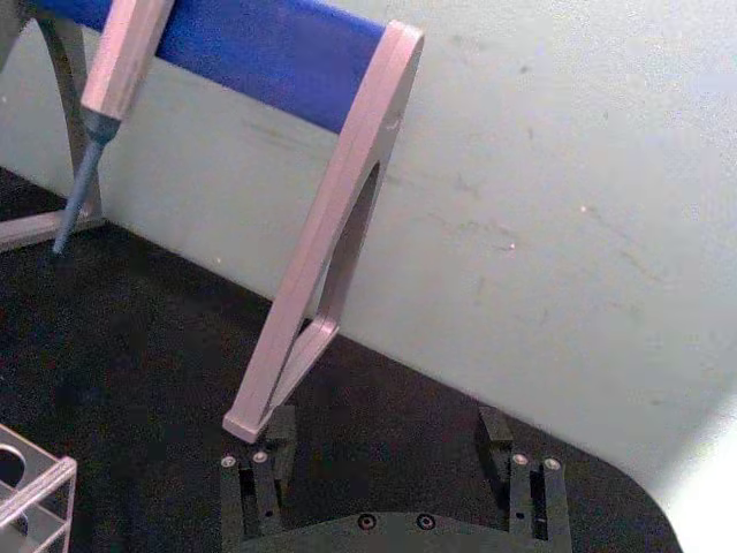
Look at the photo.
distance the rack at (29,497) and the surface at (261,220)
32.5 centimeters.

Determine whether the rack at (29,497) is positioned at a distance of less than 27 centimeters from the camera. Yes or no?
Yes.

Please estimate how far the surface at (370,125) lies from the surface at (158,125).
29.1 centimeters.

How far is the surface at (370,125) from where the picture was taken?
26.6 centimeters.

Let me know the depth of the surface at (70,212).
29.7 centimeters.

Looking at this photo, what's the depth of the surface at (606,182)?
36.2 centimeters.

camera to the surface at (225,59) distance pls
28.6 centimeters.

